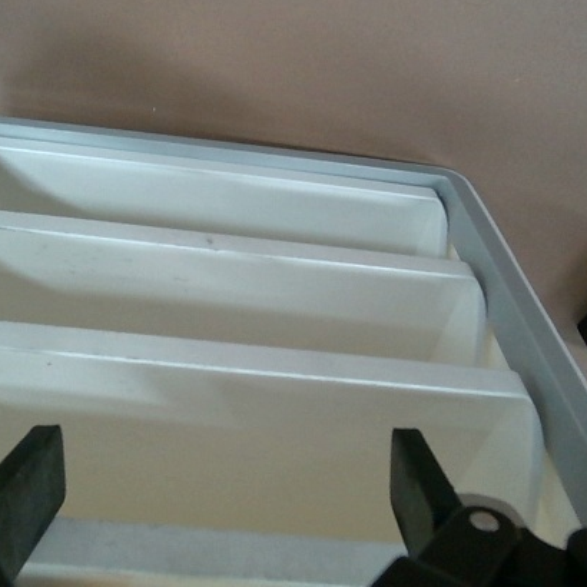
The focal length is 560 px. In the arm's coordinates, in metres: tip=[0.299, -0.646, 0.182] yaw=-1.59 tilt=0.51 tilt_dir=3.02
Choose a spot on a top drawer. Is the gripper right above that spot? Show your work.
Top drawer: pixel (232, 553)
Where the gripper would land: (228, 459)
Gap right in the picture ≈ 0.003 m
Gap up in the picture ≈ -0.002 m
Picture right, in the arm's axes = (cos(yaw), sin(yaw)) = (cos(-1.59), sin(-1.59)) = (-0.019, -1.000)
Picture up, in the arm's axes = (-sin(yaw), cos(yaw)) = (1.000, -0.019)
Move = gap right × picture right + gap up × picture up = 0.003 × (-0.019, -1.000) + (-0.002) × (1.000, -0.019) = (-0.002, -0.003) m
New position = tip + move = (0.299, -0.646) + (-0.002, -0.003) = (0.297, -0.649) m
Length of the move = √((-0.002)² + (-0.003)²) = 0.004 m
Lined up (within 0.02 m)? 0.004 < 0.02, so yes
